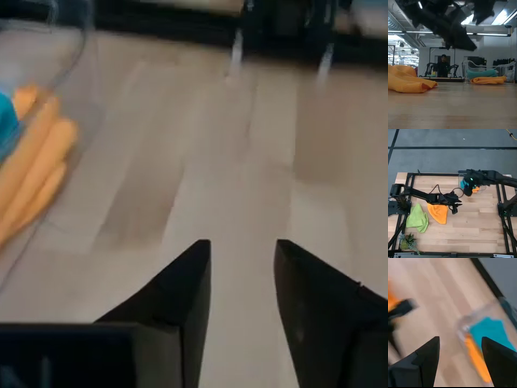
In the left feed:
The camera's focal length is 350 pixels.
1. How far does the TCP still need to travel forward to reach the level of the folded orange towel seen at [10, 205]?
13.1 cm.
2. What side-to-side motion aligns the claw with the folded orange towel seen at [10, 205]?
Left 15.3 cm.
